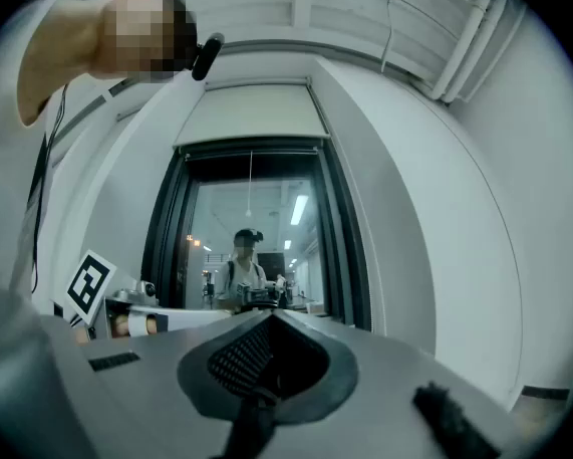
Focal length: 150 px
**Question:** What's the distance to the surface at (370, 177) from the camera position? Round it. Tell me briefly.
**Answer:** About 43 cm from the camera.

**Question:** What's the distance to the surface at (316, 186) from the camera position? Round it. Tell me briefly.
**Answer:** About 69 cm from the camera.

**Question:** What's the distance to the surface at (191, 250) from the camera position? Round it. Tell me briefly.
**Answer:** About 63 cm from the camera.

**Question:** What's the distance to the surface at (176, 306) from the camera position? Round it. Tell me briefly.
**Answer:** About 48 cm from the camera.

